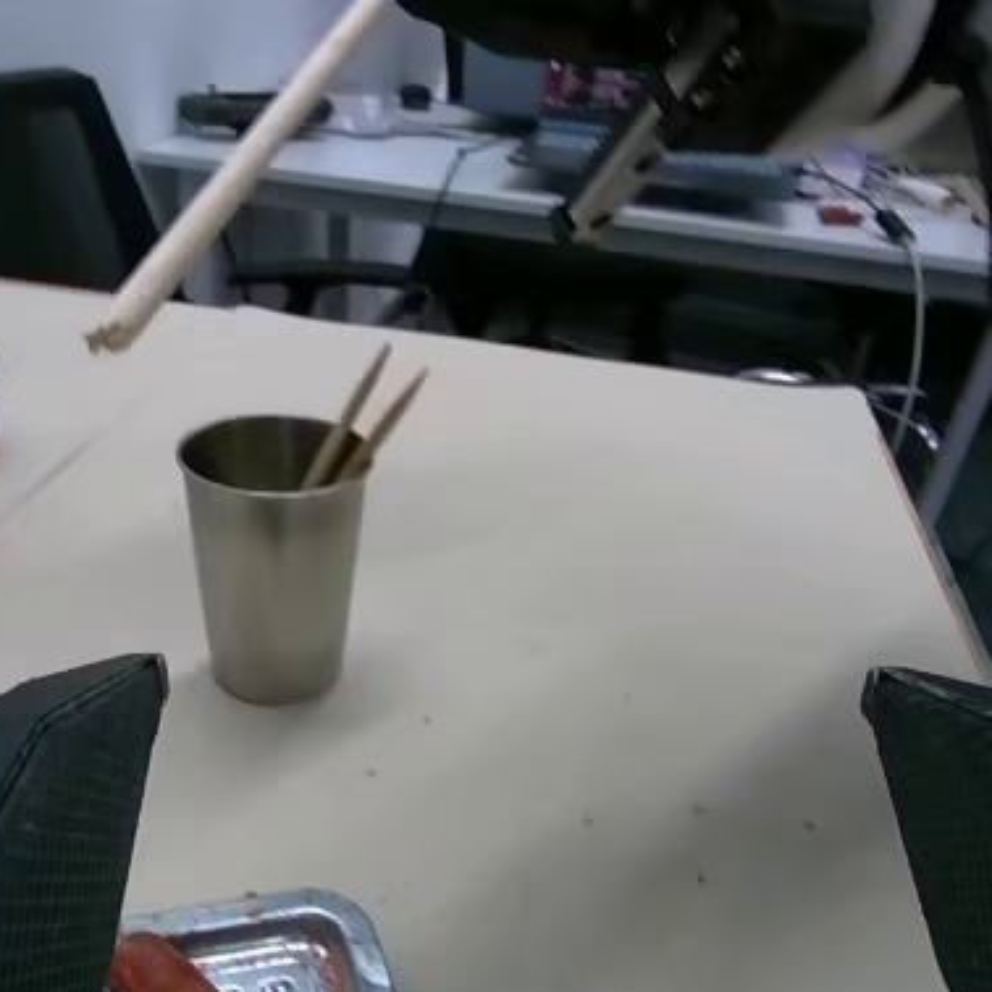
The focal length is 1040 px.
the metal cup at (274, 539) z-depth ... 13 in
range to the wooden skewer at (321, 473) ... 14 in
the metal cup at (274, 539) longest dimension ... 4 in
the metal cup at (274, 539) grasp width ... 2 in
